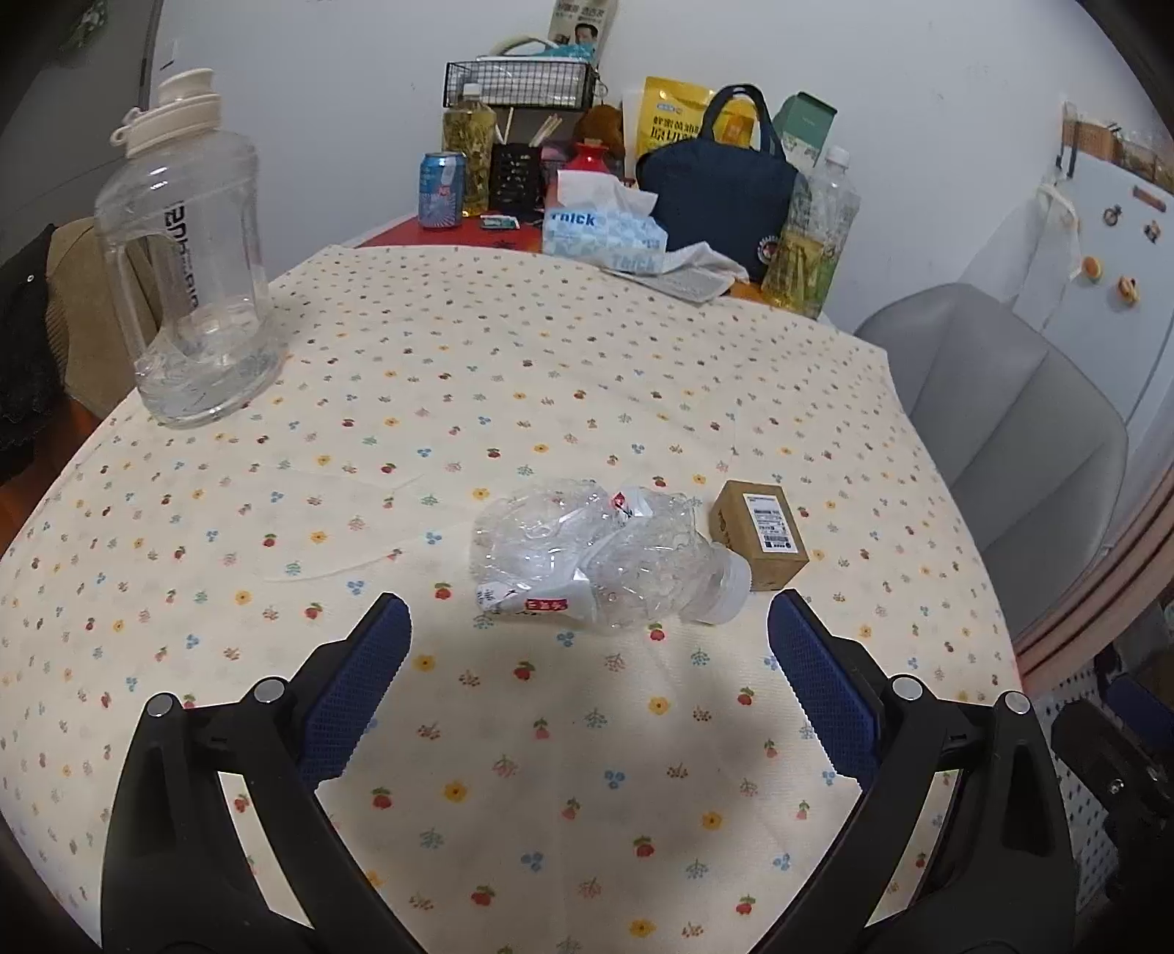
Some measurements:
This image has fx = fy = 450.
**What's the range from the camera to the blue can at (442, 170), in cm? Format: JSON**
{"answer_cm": 48.4}

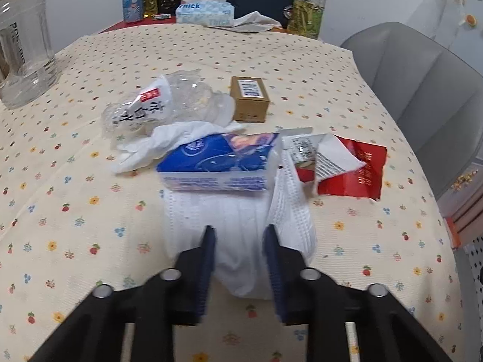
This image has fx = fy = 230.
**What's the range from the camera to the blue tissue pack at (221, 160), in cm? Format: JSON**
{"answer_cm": 13.3}

